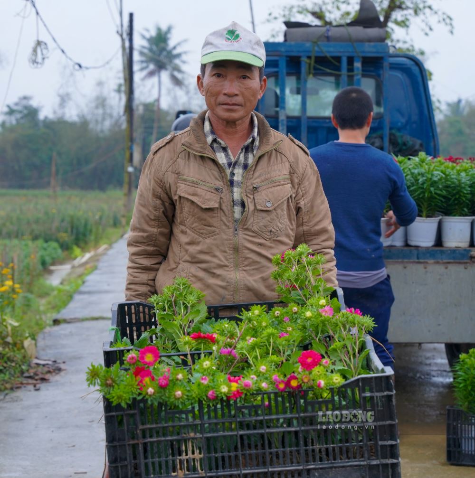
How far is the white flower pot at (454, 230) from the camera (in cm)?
449.2
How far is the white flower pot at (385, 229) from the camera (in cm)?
452.7
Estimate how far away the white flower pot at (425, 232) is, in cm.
450.4
